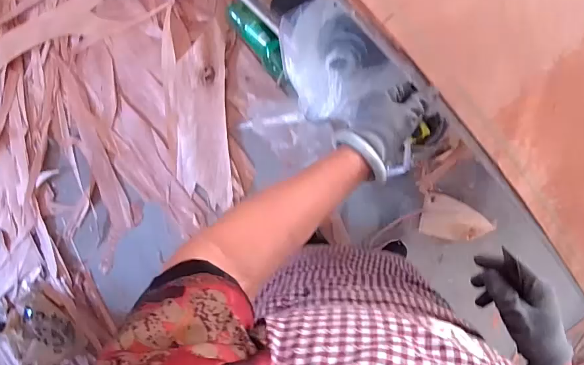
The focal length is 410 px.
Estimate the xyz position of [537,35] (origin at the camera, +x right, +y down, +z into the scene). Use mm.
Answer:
(304, -189, 424)

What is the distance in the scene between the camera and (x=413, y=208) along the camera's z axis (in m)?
1.25

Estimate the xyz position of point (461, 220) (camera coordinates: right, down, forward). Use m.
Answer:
(0.544, 0.126, 1.235)

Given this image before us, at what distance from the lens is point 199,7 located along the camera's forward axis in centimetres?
122.7

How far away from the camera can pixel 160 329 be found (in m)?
0.23

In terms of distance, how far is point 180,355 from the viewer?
0.583 feet

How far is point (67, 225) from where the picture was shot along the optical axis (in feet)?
4.53

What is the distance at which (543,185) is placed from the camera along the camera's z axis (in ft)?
1.42

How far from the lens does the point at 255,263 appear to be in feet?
1.06

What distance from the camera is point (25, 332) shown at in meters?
1.25

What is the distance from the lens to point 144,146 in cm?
131.8

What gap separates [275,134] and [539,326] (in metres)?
0.48

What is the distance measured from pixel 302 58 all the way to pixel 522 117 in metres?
0.33

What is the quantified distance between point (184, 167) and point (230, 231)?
40.56 inches

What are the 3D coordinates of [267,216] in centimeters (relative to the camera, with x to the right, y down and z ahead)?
(-2.1, 2.8, 33.8)
